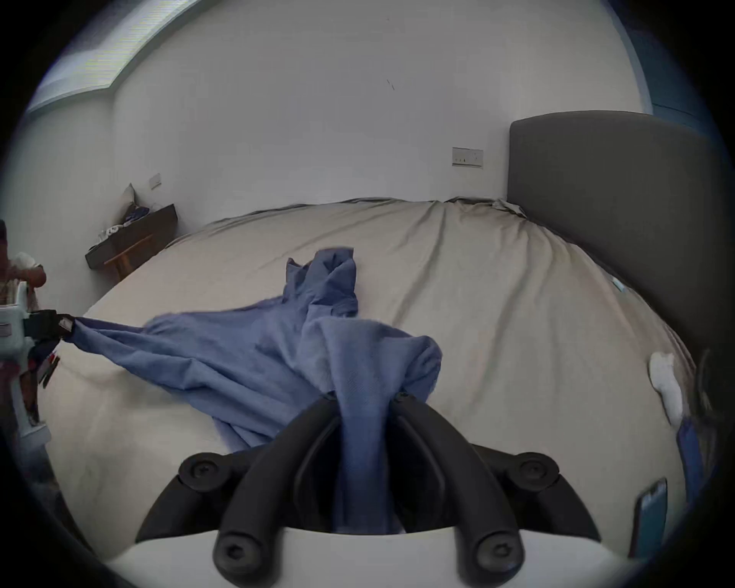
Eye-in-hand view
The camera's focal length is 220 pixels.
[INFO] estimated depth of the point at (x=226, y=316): 30 centimeters.
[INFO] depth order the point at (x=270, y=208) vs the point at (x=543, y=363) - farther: The point at (x=270, y=208).
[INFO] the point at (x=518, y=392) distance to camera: 18 centimeters.
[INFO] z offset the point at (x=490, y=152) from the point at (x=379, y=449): 82 centimeters.
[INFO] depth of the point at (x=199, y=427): 16 centimeters.
